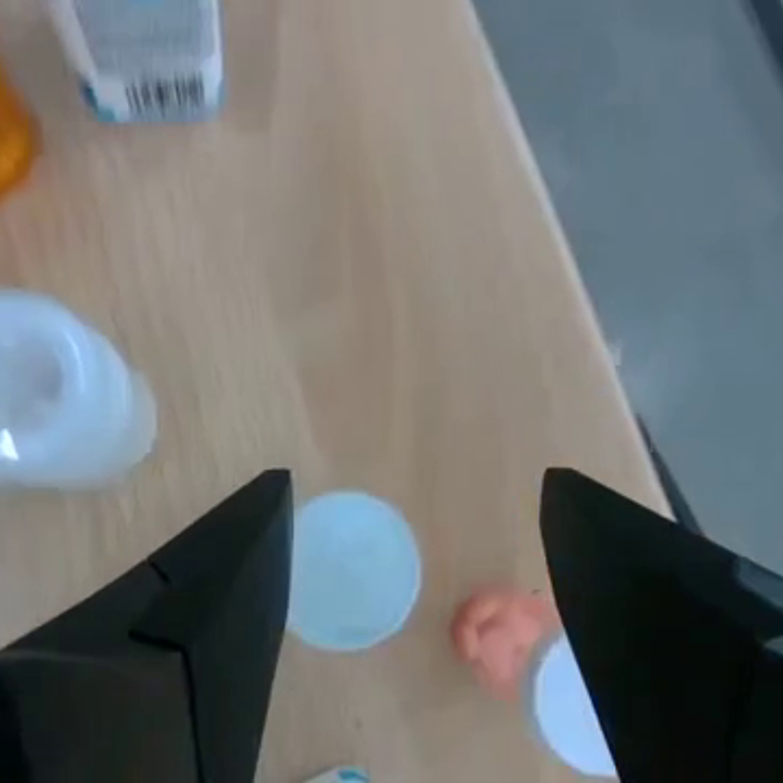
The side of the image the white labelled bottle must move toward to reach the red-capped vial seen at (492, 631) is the right.
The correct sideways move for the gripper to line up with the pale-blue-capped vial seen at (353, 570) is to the left.
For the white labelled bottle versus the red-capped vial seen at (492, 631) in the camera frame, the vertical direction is up.
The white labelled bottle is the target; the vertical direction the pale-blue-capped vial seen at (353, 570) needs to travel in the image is up.
